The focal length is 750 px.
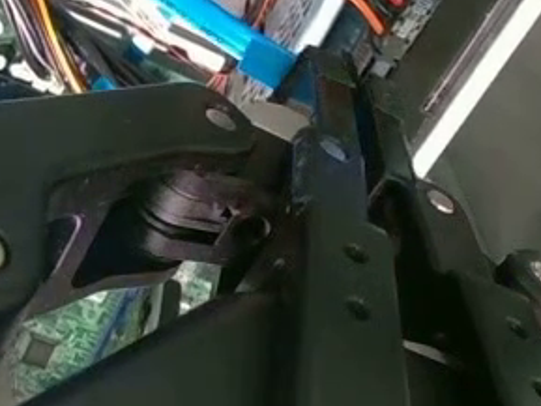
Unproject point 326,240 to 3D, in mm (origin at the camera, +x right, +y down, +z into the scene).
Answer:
(7, 4, 90)

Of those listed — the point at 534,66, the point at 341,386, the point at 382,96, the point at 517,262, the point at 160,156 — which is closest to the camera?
the point at 341,386

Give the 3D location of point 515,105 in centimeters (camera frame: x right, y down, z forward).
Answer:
(9.0, -3.6, 26.8)

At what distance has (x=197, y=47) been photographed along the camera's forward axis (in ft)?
0.96

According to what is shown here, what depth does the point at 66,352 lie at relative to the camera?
0.41m

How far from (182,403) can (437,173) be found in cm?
25.4

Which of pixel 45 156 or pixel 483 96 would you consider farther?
pixel 483 96

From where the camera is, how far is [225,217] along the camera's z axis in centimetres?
11.2

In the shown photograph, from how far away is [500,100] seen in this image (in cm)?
28.3

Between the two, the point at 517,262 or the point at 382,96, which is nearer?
the point at 517,262

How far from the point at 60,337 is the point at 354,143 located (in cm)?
32.0

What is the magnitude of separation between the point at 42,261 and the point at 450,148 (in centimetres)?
25.6

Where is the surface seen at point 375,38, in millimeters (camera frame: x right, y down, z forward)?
(23, -36, 159)

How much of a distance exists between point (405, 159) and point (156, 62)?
0.17 metres

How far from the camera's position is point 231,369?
0.08 meters

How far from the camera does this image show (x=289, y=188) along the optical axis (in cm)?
10.9

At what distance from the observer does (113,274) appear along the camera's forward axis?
0.347ft

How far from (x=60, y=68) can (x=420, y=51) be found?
0.469 feet

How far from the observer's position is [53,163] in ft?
0.28

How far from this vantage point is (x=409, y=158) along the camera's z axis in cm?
13.5

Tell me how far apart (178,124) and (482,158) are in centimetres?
19.4

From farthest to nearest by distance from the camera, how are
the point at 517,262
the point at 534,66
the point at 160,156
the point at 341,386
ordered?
1. the point at 534,66
2. the point at 517,262
3. the point at 160,156
4. the point at 341,386

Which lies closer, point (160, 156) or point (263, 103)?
point (160, 156)
